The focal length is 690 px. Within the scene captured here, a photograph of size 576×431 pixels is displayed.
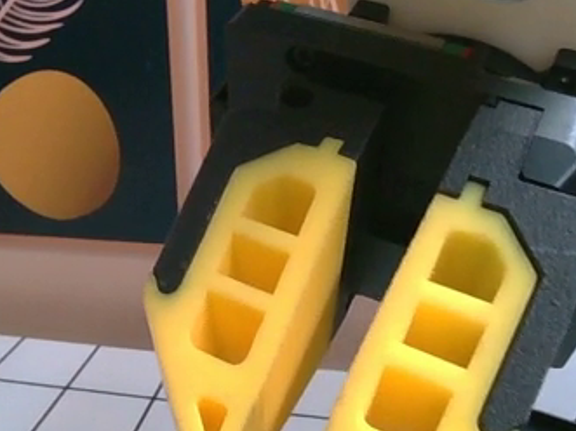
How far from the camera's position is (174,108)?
2.546ft

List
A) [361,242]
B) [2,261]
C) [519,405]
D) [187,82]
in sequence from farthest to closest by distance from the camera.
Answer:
[2,261], [187,82], [361,242], [519,405]

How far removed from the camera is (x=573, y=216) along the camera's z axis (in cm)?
11.3

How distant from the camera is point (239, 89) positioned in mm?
146

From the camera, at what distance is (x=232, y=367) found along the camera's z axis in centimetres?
10.9

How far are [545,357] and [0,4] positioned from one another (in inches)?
31.16

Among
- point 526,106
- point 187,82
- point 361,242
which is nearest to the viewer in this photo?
point 526,106

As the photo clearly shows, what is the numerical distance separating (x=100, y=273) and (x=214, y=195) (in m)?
0.768

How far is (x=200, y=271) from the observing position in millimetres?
116

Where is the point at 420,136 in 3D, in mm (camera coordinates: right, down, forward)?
(25, -15, 136)

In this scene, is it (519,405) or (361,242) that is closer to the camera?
(519,405)

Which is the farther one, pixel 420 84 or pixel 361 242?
pixel 361 242

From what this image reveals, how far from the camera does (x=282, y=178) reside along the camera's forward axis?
12.2 centimetres

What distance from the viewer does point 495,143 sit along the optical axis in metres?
0.120

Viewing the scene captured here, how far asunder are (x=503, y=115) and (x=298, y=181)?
37 millimetres

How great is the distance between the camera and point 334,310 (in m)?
0.144

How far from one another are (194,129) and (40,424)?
0.358 meters

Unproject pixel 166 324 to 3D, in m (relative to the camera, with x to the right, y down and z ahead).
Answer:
(-0.020, 0.018, 0.113)

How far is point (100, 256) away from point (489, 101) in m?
0.773

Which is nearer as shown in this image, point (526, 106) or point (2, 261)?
point (526, 106)

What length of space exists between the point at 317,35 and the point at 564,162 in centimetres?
5.0

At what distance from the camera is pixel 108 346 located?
2.887ft

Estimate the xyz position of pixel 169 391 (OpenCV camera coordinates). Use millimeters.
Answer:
(-19, 29, 109)
